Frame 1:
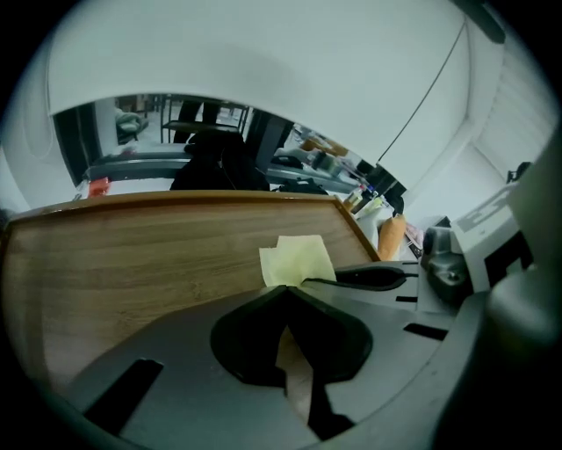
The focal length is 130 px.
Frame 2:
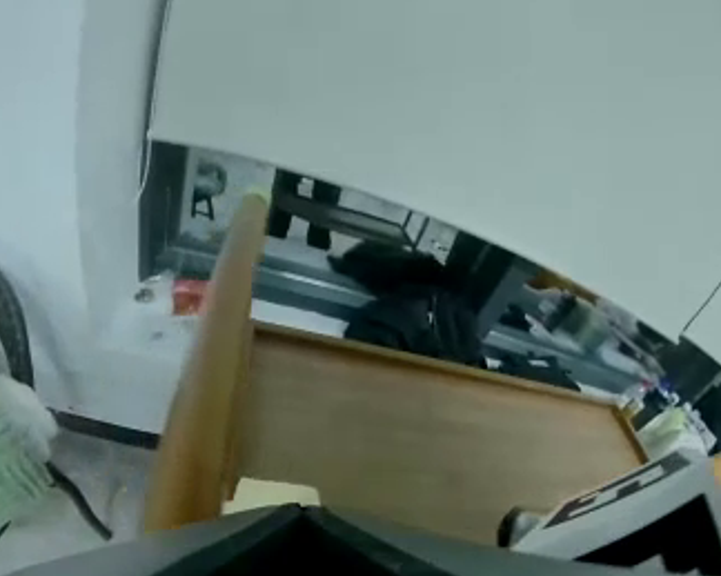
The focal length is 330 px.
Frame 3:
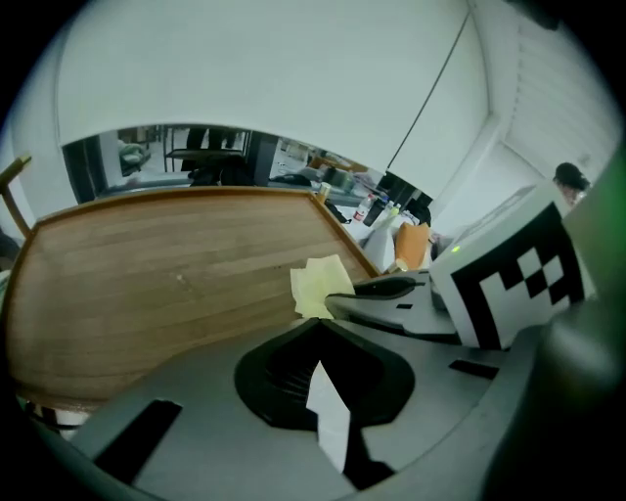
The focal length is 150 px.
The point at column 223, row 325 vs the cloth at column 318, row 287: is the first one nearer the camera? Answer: Yes
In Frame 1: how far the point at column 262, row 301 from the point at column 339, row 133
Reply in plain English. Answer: I'd say 70.3 centimeters.
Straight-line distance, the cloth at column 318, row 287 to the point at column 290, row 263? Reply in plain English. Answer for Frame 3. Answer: Somewhere around 5.5 centimeters.
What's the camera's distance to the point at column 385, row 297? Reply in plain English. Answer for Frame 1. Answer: About 6.7 centimeters from the camera.
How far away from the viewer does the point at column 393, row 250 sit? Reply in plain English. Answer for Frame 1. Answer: Looks like 78.1 centimeters.
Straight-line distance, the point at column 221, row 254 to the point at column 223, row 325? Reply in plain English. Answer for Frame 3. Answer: Roughly 8.5 centimeters in a straight line.
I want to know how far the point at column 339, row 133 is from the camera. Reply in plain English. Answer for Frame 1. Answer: Estimated at 52.6 centimeters.
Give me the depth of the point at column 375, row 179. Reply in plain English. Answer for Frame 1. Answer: Approximately 147.9 centimeters.
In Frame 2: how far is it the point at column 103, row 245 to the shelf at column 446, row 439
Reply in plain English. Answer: ~61.9 centimeters
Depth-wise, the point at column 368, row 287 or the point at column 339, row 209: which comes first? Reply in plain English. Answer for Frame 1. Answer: The point at column 368, row 287 is closer.
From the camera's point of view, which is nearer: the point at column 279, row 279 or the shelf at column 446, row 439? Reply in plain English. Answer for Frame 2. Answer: It's the shelf at column 446, row 439.
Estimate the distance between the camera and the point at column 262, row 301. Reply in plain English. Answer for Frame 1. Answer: It's 7.3 centimeters away.
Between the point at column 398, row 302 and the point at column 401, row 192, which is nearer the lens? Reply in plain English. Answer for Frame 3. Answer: The point at column 398, row 302 is closer.
